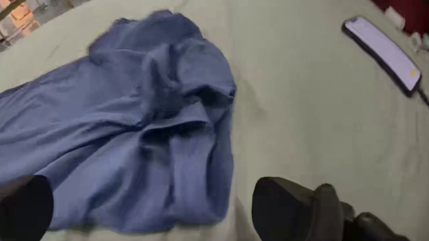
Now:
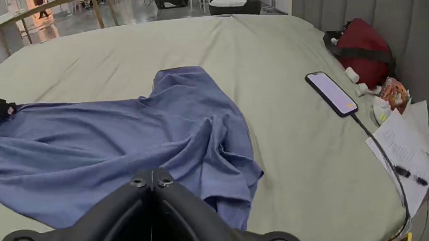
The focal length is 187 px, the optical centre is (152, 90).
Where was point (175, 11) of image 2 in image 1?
out of view
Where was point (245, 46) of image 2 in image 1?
out of view
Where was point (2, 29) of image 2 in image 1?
out of view
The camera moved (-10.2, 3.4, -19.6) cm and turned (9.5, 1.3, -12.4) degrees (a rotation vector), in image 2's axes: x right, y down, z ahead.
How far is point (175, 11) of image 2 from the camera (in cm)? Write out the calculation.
In image 1: out of view, so can't triangulate
Depth by eye ≈ 342.0 cm
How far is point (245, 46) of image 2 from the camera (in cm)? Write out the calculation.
In image 1: out of view, so can't triangulate
Depth by eye ≈ 59.4 cm
